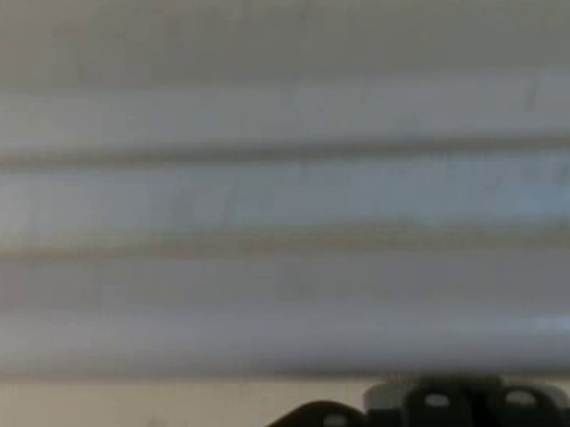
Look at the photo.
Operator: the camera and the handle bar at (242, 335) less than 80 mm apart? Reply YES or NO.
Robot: NO
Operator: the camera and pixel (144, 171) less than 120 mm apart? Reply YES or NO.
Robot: NO
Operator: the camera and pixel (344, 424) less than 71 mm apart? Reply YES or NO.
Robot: NO
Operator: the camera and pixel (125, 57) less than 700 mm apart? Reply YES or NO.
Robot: YES
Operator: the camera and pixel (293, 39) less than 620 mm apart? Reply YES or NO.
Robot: YES
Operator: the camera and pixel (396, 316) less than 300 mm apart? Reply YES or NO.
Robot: YES
